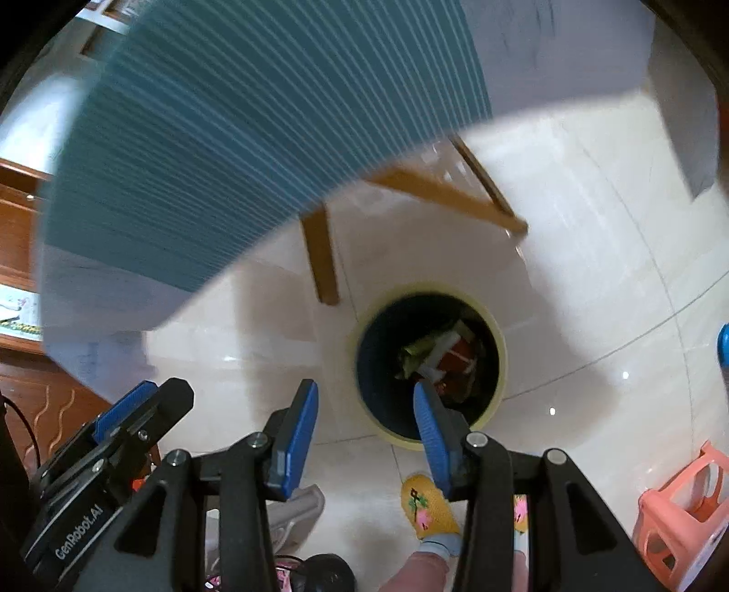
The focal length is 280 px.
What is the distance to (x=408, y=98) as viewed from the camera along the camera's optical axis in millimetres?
90

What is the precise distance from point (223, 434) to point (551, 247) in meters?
1.220

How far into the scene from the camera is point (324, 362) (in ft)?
2.445

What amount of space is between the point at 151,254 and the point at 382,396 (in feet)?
1.345

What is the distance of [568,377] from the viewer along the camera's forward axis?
0.463 m

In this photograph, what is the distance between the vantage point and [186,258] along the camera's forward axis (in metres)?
0.144

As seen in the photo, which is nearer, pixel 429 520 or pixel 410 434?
pixel 410 434

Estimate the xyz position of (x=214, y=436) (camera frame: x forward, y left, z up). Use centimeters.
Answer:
(94.0, 61.7, -49.9)

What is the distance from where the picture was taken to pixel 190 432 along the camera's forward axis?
1.033 metres

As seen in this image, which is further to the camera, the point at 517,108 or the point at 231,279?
the point at 231,279

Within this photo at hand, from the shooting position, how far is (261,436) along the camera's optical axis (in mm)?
79

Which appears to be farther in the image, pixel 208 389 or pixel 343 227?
pixel 208 389

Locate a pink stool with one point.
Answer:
[684,515]

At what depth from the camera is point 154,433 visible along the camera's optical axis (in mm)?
88

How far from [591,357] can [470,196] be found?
42.2 centimetres

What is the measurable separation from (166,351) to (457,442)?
5.337 ft

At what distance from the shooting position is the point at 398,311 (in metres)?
0.454

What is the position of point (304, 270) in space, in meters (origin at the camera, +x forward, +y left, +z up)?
(0.828, 0.185, 0.131)
